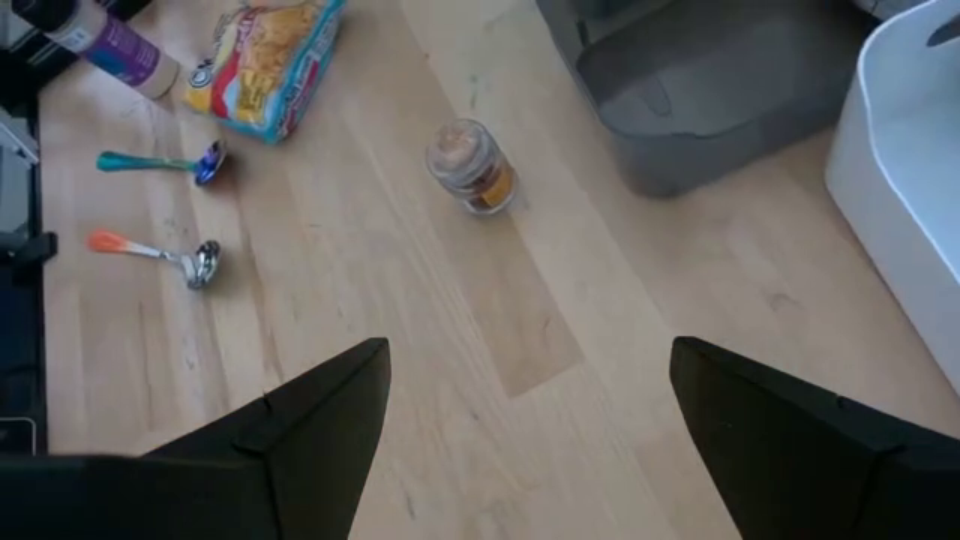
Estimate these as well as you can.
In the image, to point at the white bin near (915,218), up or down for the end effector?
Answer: up
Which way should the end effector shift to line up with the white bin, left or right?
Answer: right
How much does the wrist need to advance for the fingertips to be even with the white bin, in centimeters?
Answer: 7.8 cm
